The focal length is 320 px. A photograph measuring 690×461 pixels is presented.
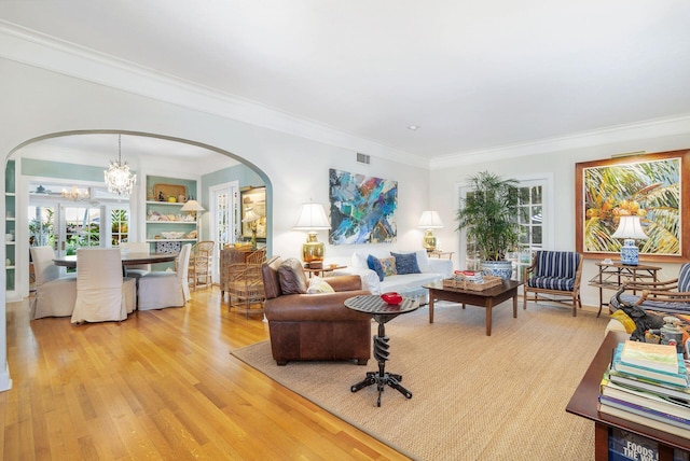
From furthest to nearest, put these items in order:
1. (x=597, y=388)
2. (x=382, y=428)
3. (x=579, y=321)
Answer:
(x=579, y=321)
(x=382, y=428)
(x=597, y=388)

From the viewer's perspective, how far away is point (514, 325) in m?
4.02

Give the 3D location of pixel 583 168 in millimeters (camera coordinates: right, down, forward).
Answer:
(3781, -982, 5102)

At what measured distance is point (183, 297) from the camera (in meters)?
5.05

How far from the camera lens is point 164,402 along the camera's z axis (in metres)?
2.25

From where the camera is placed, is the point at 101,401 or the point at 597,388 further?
the point at 101,401

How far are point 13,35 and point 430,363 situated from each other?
434cm

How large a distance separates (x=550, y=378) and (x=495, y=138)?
4026mm

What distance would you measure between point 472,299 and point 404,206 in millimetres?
2884

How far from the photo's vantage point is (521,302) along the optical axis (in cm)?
554

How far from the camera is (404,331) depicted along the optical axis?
381 cm

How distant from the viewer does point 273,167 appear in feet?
13.9

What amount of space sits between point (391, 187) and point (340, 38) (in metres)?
3.59

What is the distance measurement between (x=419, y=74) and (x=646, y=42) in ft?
5.98

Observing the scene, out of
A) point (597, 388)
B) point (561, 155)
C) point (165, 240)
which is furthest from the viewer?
point (165, 240)

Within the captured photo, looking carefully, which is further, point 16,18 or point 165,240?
point 165,240

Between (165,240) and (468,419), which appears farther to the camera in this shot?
(165,240)

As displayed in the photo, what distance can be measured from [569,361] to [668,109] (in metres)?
3.68

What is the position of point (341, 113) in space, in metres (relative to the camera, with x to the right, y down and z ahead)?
(-0.05, -1.55, 4.28)

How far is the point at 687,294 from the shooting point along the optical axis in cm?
312

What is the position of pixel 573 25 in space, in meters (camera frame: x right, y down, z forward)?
(1.73, -1.56, 2.44)

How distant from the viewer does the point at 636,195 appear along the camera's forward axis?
468 centimetres

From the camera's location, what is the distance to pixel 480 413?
6.94 ft
